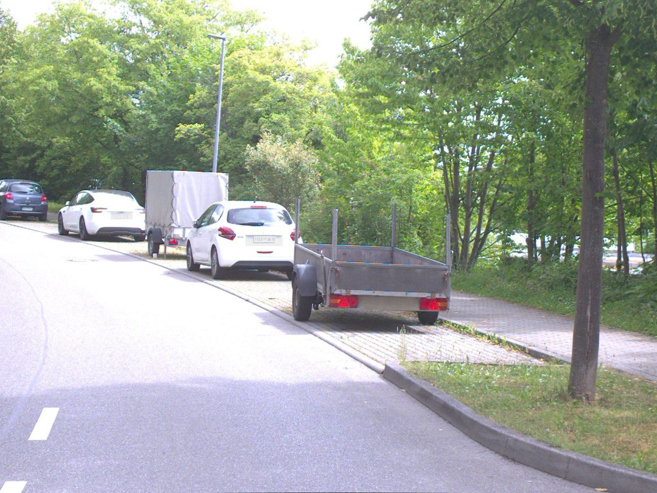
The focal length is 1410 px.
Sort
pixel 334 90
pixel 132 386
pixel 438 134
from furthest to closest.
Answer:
pixel 334 90, pixel 438 134, pixel 132 386

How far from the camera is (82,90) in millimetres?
53287

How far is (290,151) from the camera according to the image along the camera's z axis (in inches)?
1533

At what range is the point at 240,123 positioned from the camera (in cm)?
4488

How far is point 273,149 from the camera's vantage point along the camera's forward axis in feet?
129

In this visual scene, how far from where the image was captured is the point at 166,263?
31.1m

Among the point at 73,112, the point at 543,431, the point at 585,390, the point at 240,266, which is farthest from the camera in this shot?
the point at 73,112

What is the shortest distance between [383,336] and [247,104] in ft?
89.3

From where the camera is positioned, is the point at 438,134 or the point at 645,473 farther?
the point at 438,134

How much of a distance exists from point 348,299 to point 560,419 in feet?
23.9

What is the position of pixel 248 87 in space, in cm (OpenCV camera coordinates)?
(-247, -486, 4320)

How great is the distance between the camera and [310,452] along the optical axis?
901 centimetres

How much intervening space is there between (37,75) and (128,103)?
4.85m

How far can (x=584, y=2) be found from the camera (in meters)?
10.7

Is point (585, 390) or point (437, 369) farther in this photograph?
point (437, 369)

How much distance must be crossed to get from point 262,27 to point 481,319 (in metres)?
36.9

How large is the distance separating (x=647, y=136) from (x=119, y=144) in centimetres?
3873

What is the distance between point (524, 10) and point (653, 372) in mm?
4148

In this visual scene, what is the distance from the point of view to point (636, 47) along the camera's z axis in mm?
10998

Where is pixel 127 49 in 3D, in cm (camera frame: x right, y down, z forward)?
(-749, -728, 5242)

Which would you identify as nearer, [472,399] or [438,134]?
[472,399]

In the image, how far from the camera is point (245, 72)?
4797 centimetres

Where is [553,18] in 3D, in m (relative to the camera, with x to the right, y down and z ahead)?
(1.72, -1.73, 10.75)
